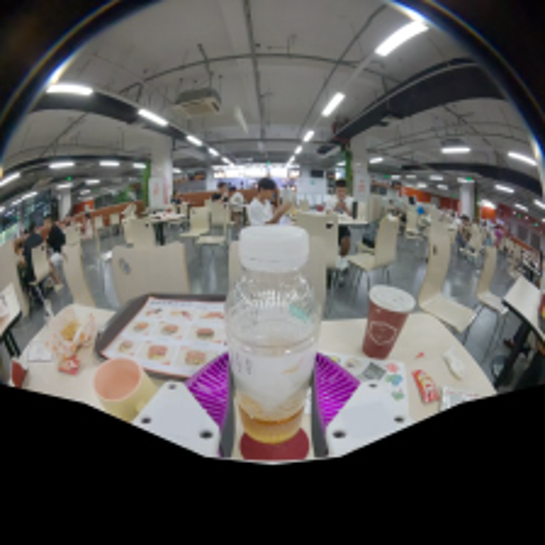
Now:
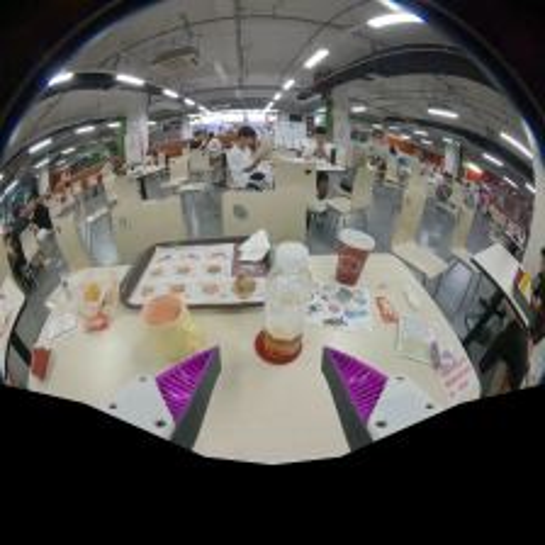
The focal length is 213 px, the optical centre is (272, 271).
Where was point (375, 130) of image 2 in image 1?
[394, 181]
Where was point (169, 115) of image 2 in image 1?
[193, 165]
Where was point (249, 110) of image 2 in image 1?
[271, 165]
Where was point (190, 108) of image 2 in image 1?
[215, 159]
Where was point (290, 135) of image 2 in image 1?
[312, 191]
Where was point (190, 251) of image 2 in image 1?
[185, 308]
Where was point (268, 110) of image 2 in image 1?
[290, 166]
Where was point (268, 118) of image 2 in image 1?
[290, 173]
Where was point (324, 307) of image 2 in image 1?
hidden
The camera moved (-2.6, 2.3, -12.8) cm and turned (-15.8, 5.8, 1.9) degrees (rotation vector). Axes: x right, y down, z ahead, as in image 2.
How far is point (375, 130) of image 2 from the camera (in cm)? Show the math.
In image 1: (394, 181)
Lens distortion: too large to triangulate
Estimated depth ≈ 576.2 cm
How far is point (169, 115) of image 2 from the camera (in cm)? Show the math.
In image 1: (193, 165)
Lens distortion: too large to triangulate
Estimated depth ≈ 525.3 cm
